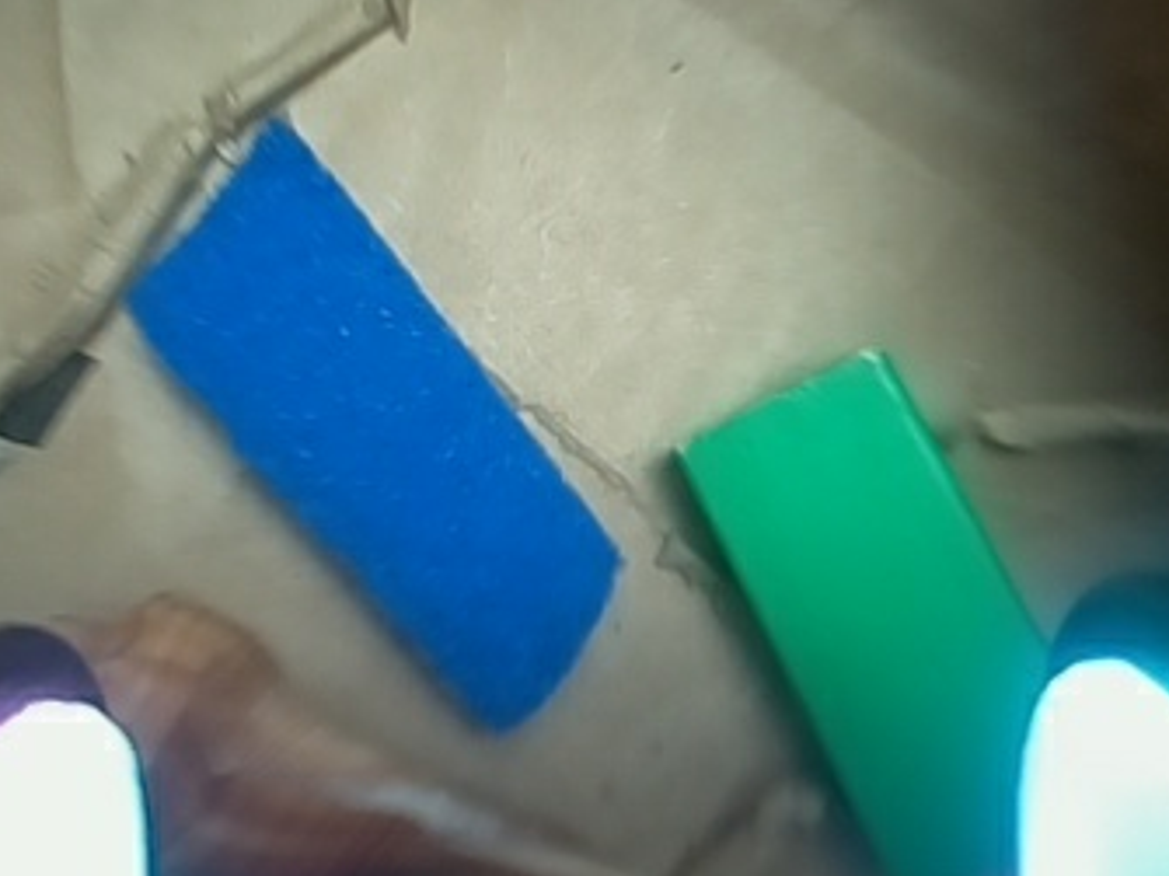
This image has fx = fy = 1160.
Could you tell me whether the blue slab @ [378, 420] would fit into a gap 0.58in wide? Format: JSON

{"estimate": false}

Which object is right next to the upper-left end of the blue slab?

The clear tube-like object

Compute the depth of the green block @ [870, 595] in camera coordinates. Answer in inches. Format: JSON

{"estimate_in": 5.5}

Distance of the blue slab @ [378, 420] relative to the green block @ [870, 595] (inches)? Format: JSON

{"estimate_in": 2.5}

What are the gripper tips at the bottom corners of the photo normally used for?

Grasping objects

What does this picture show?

A blue slab, a green block and a clear tube-like object lie on a wrinkled beige surface, with two bright gripper tips at the bottom corners.

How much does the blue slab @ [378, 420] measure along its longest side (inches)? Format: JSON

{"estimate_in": 2.8}

